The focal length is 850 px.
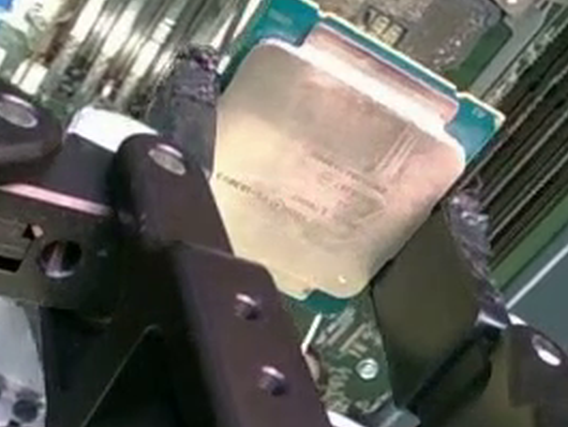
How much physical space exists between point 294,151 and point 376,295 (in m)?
0.033

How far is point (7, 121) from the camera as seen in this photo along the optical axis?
0.330 feet

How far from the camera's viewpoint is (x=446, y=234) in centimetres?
14.3

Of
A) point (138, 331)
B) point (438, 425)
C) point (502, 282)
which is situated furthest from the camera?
point (502, 282)

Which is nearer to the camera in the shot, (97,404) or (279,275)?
(97,404)

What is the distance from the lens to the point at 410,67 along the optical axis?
0.472ft

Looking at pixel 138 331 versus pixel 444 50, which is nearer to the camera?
pixel 138 331

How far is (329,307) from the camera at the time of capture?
16.3cm

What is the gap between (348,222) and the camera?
0.149 metres

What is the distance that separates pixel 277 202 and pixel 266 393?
73mm

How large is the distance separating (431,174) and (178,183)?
0.053m

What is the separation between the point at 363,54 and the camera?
14.2cm

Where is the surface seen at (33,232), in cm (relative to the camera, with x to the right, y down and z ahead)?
(-3.0, 0.2, 10.2)

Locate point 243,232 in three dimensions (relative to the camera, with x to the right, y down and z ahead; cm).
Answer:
(-0.7, 0.3, 14.9)

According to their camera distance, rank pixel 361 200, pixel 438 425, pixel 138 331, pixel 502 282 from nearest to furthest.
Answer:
pixel 138 331 → pixel 438 425 → pixel 361 200 → pixel 502 282

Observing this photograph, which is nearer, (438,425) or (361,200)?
(438,425)

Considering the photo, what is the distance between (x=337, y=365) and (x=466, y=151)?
0.176 meters

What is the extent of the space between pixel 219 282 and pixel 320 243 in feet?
0.214

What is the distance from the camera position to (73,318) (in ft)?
0.353

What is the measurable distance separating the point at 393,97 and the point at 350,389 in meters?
0.197

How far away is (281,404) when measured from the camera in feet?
0.249

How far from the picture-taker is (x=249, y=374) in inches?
3.04

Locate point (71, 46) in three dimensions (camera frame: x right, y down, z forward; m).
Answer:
(-0.062, -0.049, 0.248)
